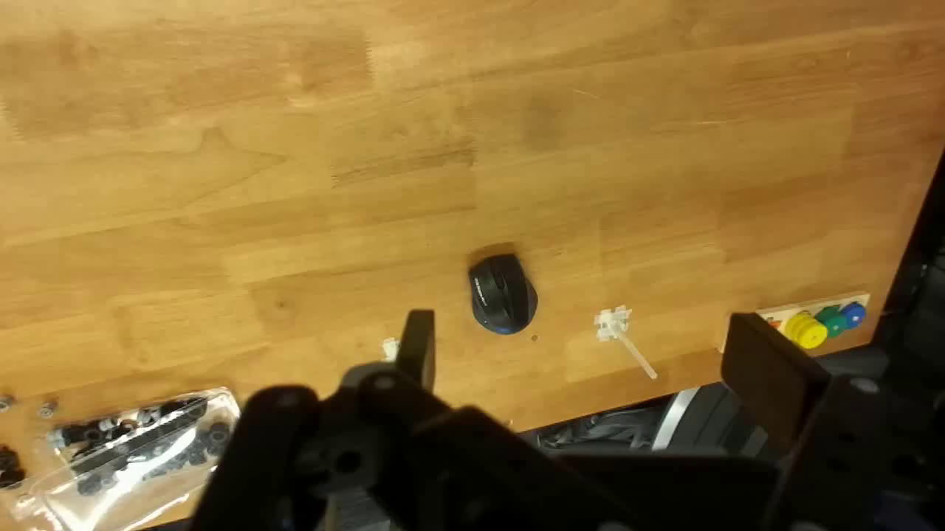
How wide does the mouse seen at (502, 294) measure?
[A] 4 centimetres [B] 7 centimetres [C] 2 centimetres [D] 1 centimetre
Answer: [B] 7 centimetres
